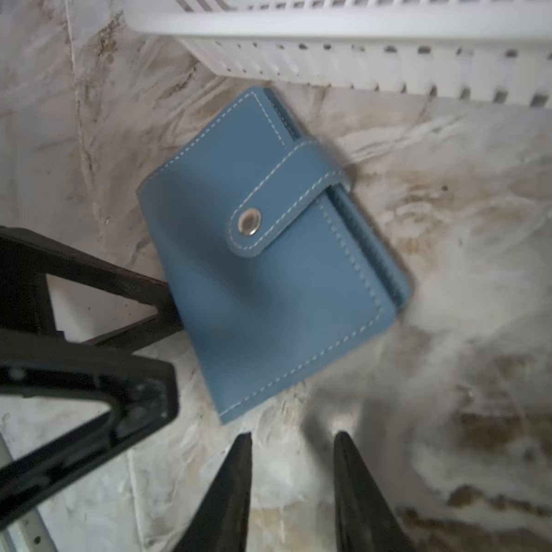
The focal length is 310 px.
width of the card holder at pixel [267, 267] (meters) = 0.08
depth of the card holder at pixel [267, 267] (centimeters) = 11
